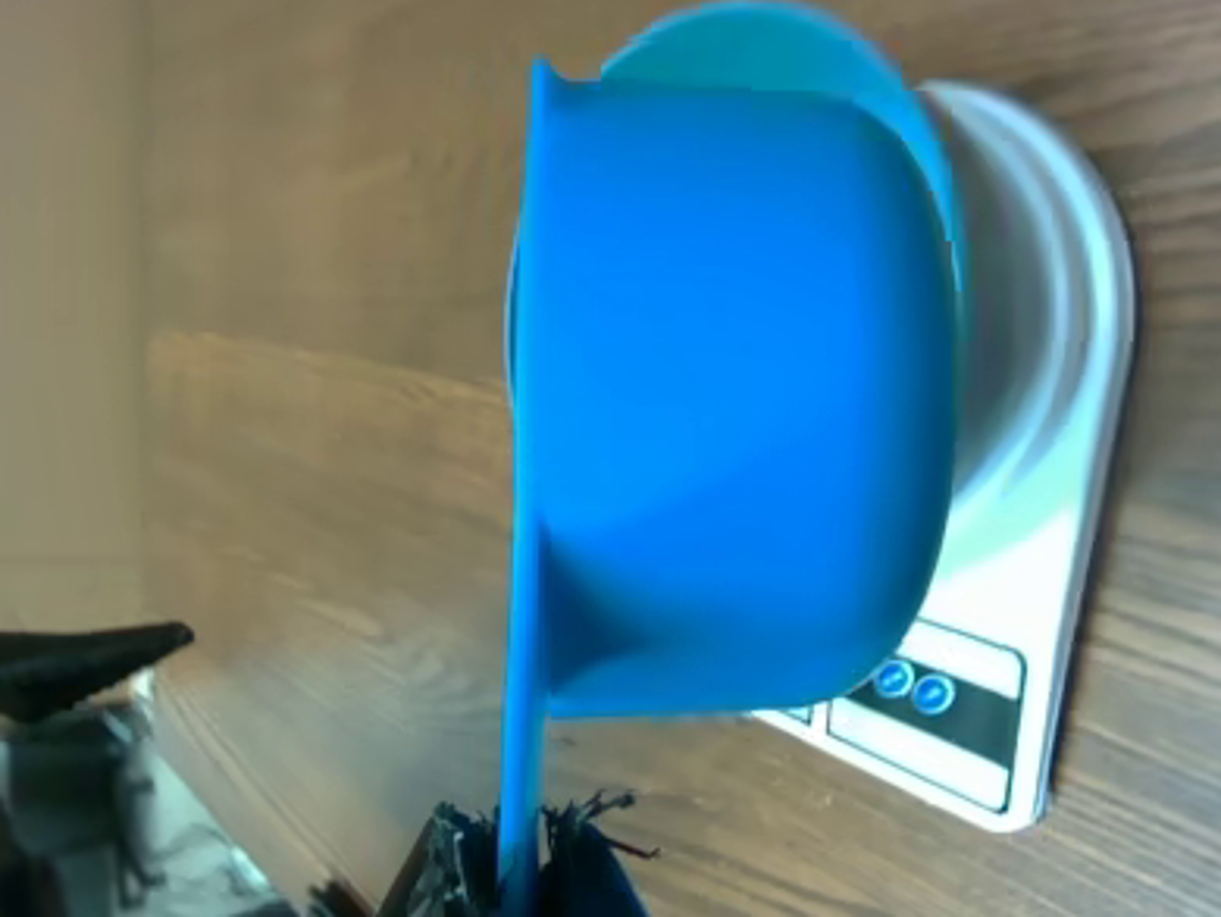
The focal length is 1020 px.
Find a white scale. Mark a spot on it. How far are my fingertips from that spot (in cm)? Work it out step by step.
Where the fingertips would meet: pixel (540, 872), depth ≈ 9.5 cm
White scale: pixel (943, 727), depth ≈ 31.9 cm
Forward = object depth - fingertip depth = 31.9 - 9.5 = 22.4 cm
Right of the fingertips ≈ 12.7 cm
Down from the fingertips ≈ 3.7 cm
Total distance = √(forward² + right² + down²) = √(22.4² + 12.7² + 3.7²) = 26.0 cm
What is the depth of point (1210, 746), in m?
0.27
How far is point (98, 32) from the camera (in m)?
0.88
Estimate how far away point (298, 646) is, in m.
0.74
